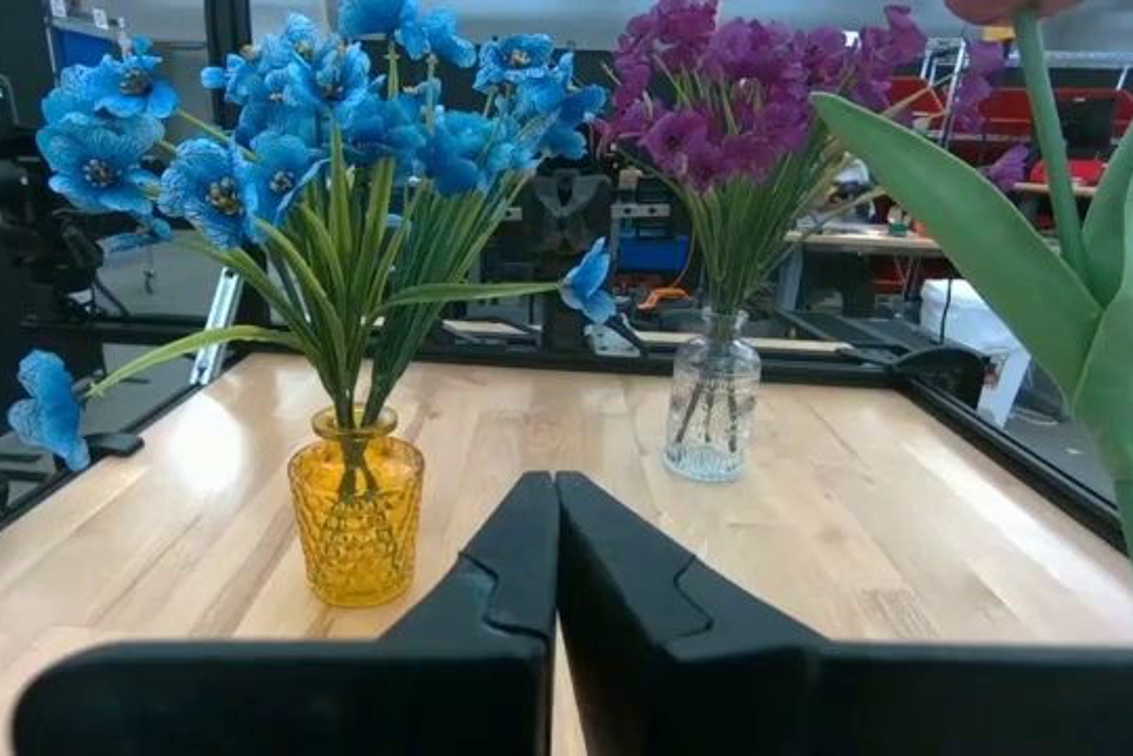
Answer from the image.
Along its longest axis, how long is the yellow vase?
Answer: 9.7 cm
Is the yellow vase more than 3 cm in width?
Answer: yes
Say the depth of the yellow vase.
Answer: 34.6 cm
